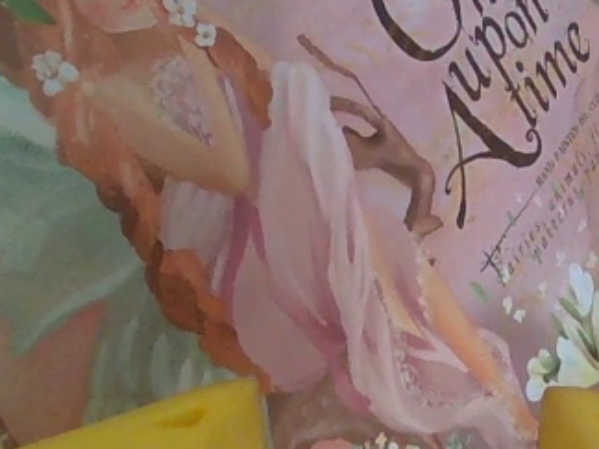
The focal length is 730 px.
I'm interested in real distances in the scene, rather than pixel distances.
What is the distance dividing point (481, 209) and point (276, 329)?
0.055m

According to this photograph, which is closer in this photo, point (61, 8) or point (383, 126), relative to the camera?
point (61, 8)

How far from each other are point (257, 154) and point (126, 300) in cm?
3.1

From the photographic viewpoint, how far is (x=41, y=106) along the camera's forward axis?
0.325 feet

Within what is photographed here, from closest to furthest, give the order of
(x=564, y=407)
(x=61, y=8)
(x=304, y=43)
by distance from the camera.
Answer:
(x=564, y=407) → (x=61, y=8) → (x=304, y=43)

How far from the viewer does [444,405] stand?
135mm

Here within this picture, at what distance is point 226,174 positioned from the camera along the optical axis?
0.375 ft

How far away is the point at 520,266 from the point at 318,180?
2.15 inches

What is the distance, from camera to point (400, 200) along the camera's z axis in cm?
13.5

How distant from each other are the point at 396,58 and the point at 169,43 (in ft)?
0.156

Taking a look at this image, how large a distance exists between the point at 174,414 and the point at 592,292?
0.379 ft

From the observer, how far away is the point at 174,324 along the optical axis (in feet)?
0.348

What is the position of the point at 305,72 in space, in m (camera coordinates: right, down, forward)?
(0.001, -0.026, 0.126)

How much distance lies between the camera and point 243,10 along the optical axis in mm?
120

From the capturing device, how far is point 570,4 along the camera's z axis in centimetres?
17.7

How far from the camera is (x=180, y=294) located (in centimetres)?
10.7

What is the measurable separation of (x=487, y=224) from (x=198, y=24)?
7.1cm

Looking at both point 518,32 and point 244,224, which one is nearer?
point 244,224

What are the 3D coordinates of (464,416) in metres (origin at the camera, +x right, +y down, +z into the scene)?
(0.031, 0.036, 0.137)

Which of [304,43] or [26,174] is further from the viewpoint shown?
[304,43]

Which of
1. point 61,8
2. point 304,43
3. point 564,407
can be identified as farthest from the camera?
point 304,43

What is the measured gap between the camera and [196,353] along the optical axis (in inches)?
4.23

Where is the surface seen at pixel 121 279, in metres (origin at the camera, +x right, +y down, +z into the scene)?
(-0.024, 0.007, 0.102)
